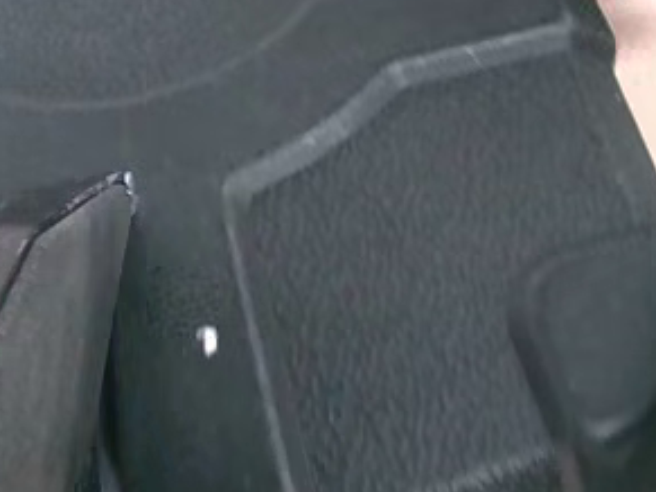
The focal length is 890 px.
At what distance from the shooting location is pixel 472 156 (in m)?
0.11

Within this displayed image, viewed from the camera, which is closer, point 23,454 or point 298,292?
point 23,454

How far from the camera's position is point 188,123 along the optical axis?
4.43 inches

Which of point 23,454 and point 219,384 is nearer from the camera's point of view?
point 23,454

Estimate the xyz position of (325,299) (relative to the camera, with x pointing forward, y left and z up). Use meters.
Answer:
(0.103, 0.000, -0.006)

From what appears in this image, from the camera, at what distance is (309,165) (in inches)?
4.33

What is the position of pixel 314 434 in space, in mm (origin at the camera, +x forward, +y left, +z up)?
(95, 1, -19)

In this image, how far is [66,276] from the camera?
0.08 m

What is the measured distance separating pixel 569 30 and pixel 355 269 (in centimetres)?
4.6

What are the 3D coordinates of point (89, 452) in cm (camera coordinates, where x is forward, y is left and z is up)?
(9.3, 2.4, -2.1)

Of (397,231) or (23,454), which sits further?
(397,231)

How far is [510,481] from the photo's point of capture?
0.09 m

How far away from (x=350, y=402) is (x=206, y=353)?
0.02 metres

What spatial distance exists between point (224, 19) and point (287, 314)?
1.75 inches

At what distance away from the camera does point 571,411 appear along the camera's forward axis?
0.315 ft

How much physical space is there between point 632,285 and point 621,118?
25 mm

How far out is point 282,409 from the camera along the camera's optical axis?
0.10m

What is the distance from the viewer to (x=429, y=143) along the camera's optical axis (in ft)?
0.37

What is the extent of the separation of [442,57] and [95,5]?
4.9 cm

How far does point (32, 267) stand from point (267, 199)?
3.8 cm

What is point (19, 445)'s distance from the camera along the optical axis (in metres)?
0.07
